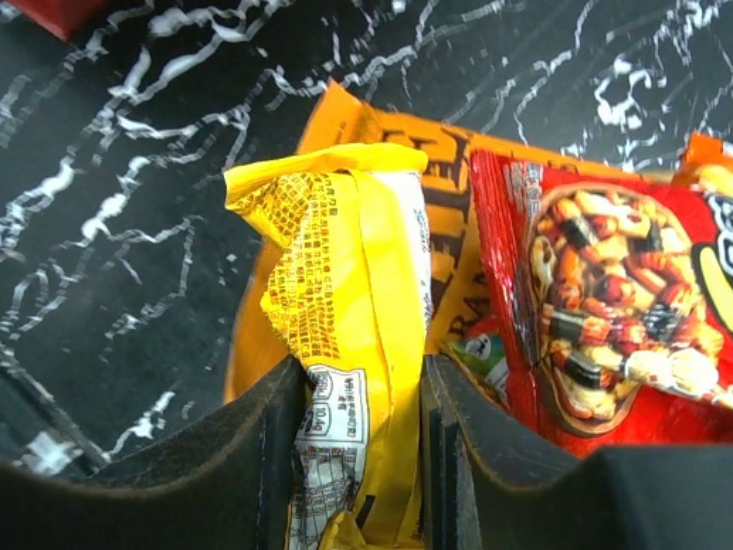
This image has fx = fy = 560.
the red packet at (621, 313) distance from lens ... 136mm
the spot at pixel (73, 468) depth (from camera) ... 277mm
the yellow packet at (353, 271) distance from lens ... 136mm
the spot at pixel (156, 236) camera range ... 301mm
